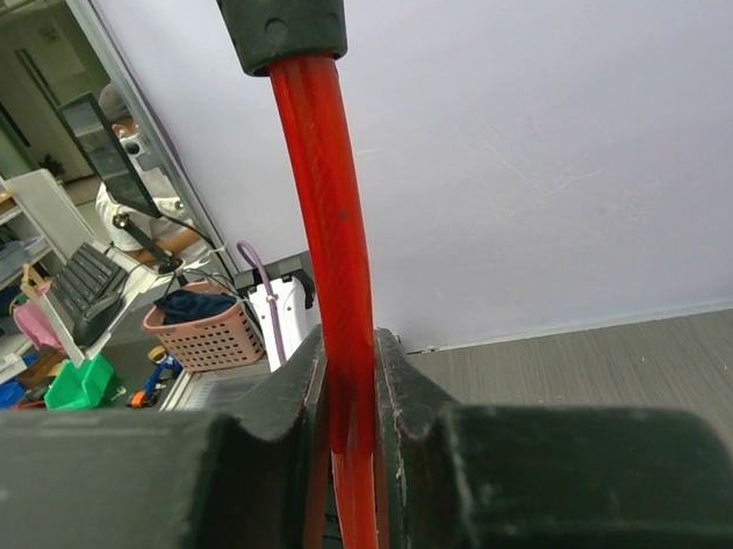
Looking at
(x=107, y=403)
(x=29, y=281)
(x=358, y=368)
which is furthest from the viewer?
(x=29, y=281)

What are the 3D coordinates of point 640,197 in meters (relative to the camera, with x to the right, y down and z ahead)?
(0.484, -0.135, 0.808)

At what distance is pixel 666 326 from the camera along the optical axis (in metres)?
0.851

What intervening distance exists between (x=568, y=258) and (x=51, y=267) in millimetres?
4270

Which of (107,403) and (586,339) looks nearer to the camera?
(586,339)

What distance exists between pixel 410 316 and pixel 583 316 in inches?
14.24

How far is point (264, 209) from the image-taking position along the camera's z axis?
0.911m

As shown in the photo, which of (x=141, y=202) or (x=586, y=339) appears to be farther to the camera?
(x=586, y=339)

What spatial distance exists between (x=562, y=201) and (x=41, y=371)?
10.589 ft

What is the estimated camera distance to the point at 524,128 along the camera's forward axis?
2.510 feet

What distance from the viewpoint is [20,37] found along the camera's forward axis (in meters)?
4.454

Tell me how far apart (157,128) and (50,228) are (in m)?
3.580

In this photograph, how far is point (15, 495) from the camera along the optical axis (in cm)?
3.0

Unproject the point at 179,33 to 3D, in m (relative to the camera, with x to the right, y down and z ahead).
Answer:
(-0.308, -0.398, 0.743)

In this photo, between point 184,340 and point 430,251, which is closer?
point 430,251

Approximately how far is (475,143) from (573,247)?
0.286 metres

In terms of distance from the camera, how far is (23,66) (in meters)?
4.565

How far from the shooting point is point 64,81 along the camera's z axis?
464.5cm

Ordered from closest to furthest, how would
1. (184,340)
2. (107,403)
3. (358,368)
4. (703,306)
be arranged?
(358,368) < (703,306) < (184,340) < (107,403)

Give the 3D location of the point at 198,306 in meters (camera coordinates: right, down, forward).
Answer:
(-0.409, 0.079, 1.100)

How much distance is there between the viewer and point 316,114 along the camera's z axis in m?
0.083

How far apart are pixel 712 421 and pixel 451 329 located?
0.484m

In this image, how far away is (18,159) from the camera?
462.4 centimetres
